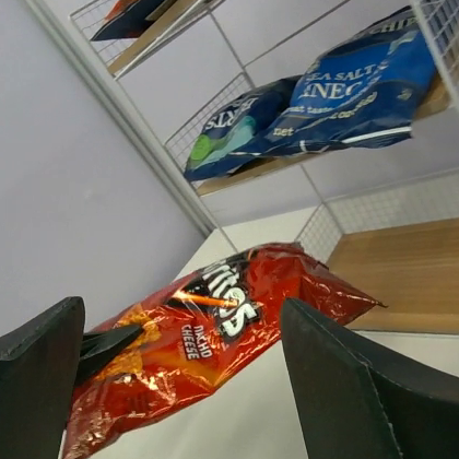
| axial distance tip to the larger blue bag near (356, 99) (centimeters) | 20.6 |
| the larger blue bag near (356, 99) left or right of hand | right |
